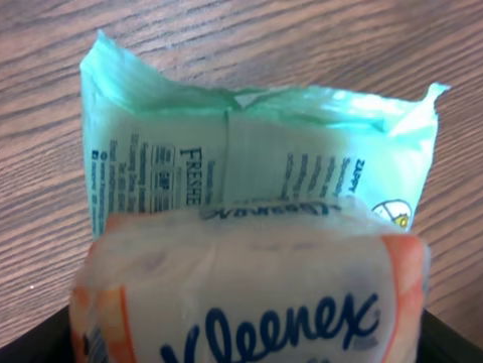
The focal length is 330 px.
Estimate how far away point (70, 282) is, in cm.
17.5
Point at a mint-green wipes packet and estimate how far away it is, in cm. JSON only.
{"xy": [191, 145], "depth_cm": 15.2}
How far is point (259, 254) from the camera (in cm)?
6.4
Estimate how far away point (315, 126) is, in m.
0.17
